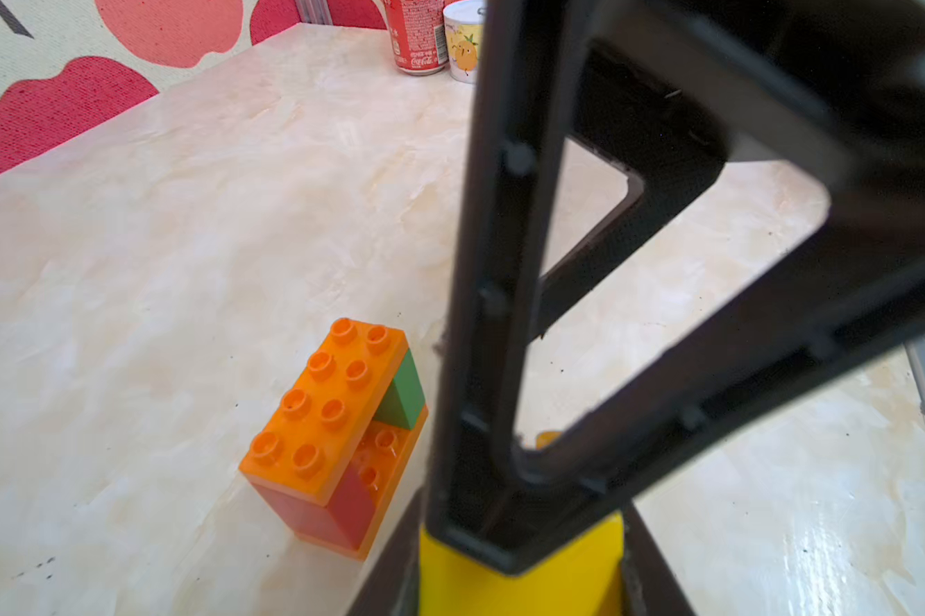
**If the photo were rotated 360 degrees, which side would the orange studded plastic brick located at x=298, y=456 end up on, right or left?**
left

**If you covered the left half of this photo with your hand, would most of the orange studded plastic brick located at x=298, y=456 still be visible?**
no

